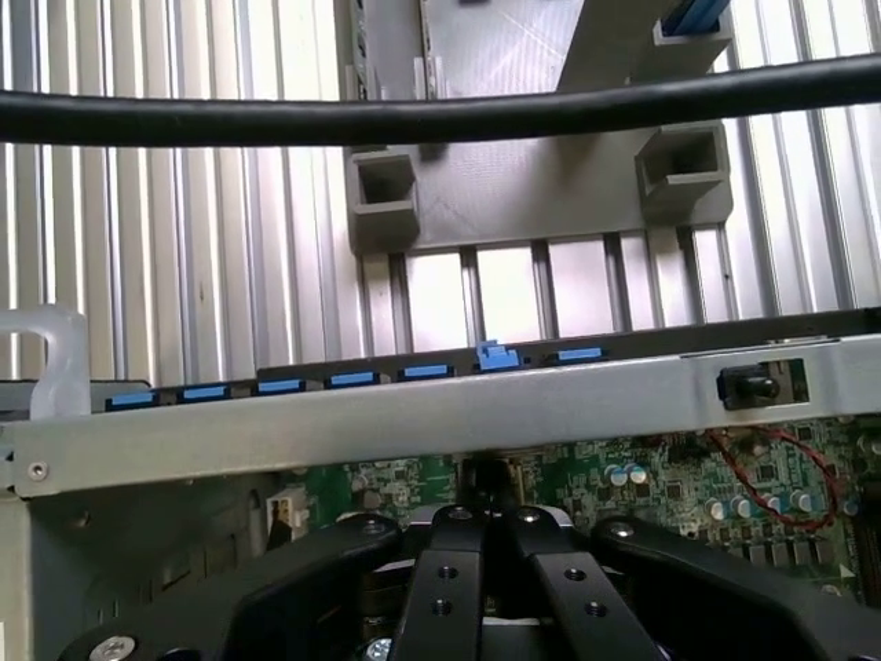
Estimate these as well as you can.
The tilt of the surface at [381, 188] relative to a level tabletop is 70 degrees.
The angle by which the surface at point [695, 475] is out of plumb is 89 degrees.
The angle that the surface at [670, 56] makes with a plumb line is 4 degrees.
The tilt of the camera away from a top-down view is 6 degrees.
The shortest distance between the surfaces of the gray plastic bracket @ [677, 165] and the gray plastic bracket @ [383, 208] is 12 centimeters.
